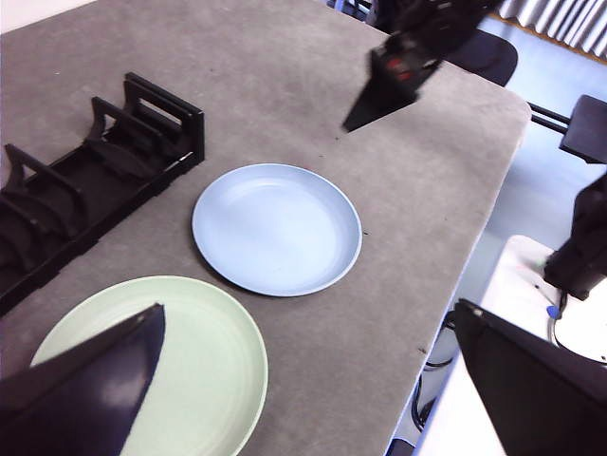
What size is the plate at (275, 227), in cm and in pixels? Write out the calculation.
Physical span ~ 20.3 cm
Edges: (193, 229), (360, 229)
Span in the image = 360 - 193 = 167 px
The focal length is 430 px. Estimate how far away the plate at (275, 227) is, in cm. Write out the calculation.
Depth = focal length * physical span / span in the image = 430 * 20.3 / 167 = 52.3 cm
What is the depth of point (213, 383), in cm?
40.0
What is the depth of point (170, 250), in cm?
49.3
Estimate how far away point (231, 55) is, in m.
0.768
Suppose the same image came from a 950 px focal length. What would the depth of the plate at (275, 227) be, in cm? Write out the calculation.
Depth = focal length * physical span / span in the image = 950 * 20.3 / 167 = 115.5 cm
